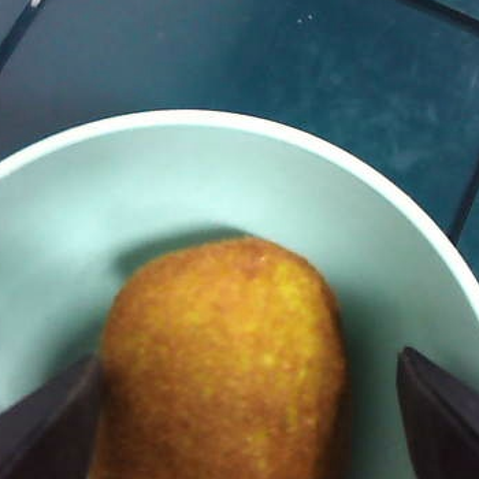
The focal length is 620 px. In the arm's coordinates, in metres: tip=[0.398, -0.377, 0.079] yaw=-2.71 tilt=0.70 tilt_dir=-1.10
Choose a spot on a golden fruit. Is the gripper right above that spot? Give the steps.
Golden fruit: pixel (223, 396)
Going straight down, the gripper lands at: (257, 369)
Gap right in the picture ≈ -0.007 m
Gap up in the picture ≈ -0.005 m
Picture right, in the arm's axes = (cos(yaw), sin(yaw)) = (cos(-2.71), sin(-2.71)) = (-0.908, -0.418)
Picture up, in the arm's axes = (-sin(yaw), cos(yaw)) = (0.418, -0.908)
Move = gap right · picture right + gap up · picture up = -0.007 · (-0.908, -0.418) + (-0.005) · (0.418, -0.908) = (0.004, 0.007) m
Goal = tip + move = (0.398, -0.377) + (0.004, 0.007) = (0.402, -0.370) m
Length of the move = √(0.004² + 0.007²) = 0.008 m
Lined up (within 0.02 m)? 0.008 < 0.02, so yes
